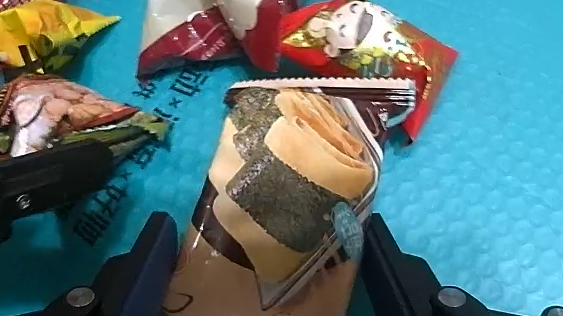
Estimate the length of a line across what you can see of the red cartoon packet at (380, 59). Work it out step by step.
True span ≈ 5.8 cm
Endpoints: (304, 8), (438, 98)
Span in pixels = √((438 − 304)² + (98 − 8)²) = 161 px
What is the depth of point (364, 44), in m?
0.12
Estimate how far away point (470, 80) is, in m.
0.14
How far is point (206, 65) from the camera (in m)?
0.18
